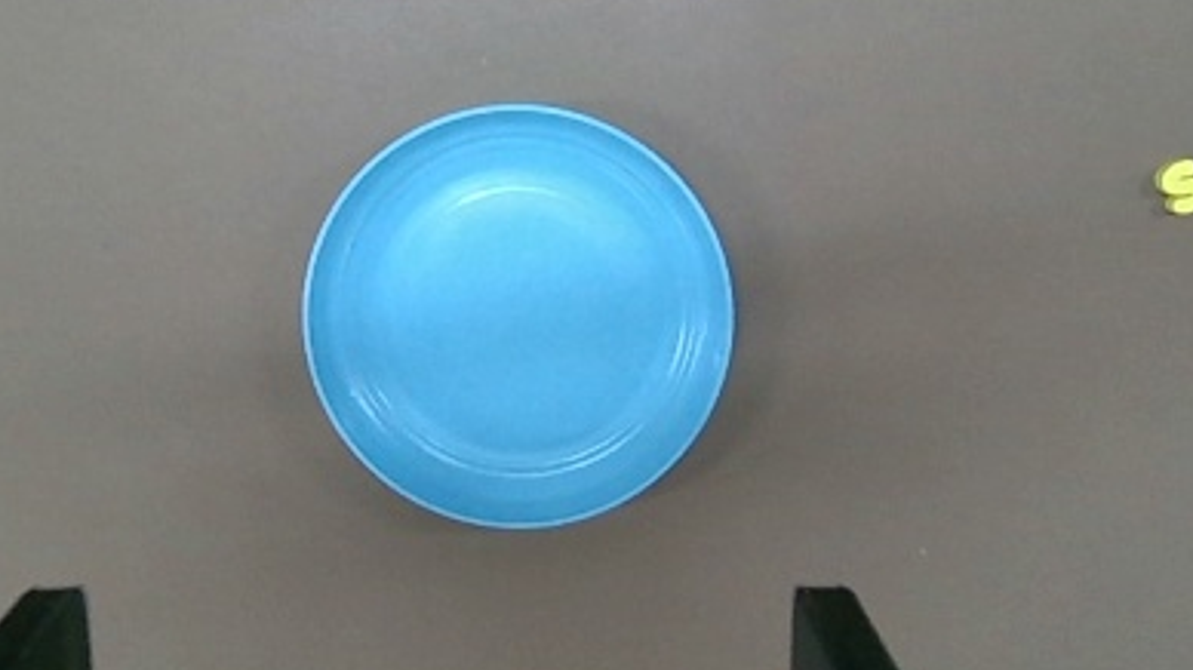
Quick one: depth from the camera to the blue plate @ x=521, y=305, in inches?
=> About 22.3 inches.
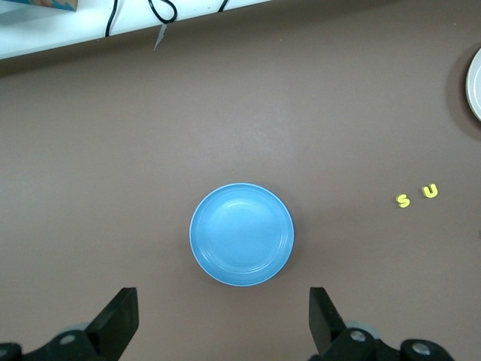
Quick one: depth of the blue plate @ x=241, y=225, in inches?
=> About 22.4 inches.
